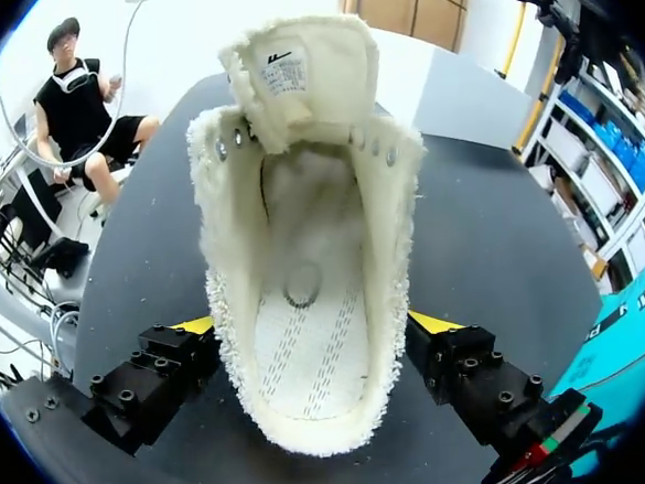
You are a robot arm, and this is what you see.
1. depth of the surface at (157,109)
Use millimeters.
1047 mm
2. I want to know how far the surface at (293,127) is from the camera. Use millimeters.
144 mm
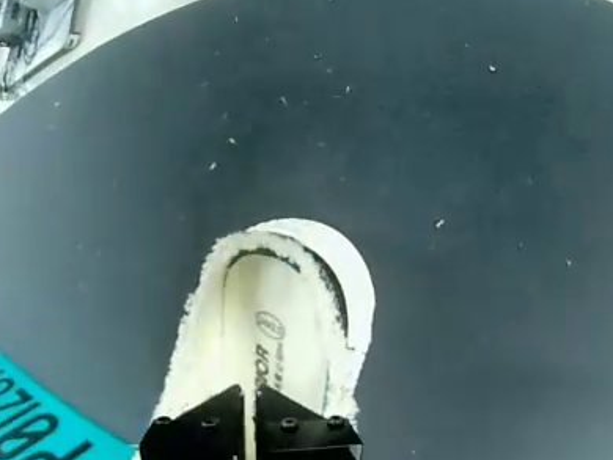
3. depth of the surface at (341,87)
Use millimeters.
147 mm
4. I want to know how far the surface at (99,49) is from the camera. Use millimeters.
192 mm
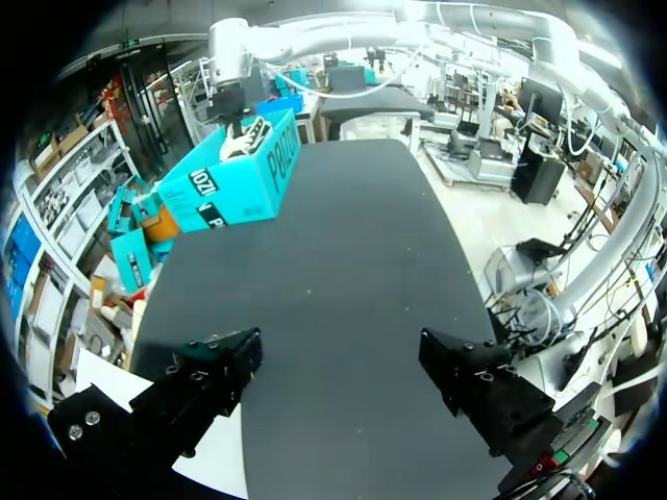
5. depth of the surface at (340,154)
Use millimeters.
648 mm
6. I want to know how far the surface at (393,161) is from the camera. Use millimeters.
595 mm
